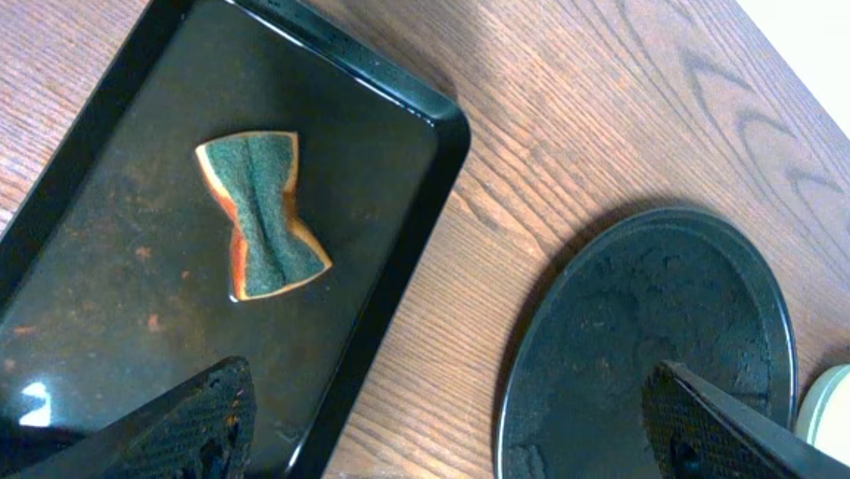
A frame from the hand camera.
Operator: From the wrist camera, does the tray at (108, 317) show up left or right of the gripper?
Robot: left
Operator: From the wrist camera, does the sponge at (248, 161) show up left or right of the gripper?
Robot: left
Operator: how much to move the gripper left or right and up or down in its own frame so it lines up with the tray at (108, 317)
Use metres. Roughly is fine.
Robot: left: 0.18; down: 0.09
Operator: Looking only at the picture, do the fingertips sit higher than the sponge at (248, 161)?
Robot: no
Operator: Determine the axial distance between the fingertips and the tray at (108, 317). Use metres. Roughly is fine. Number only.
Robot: 0.13
